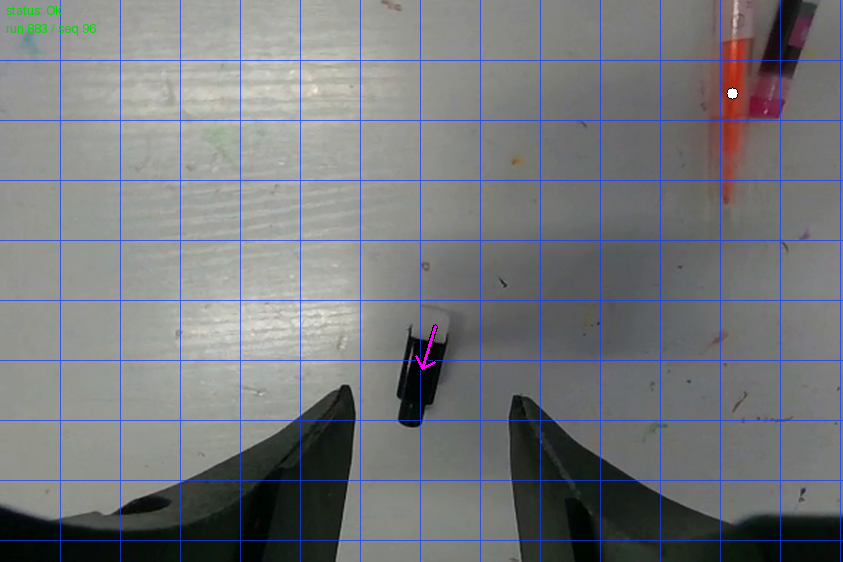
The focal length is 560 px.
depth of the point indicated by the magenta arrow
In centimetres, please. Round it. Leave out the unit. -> 18
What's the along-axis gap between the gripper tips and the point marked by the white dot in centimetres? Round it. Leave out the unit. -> 8
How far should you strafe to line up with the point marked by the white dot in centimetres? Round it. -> 8 to the right
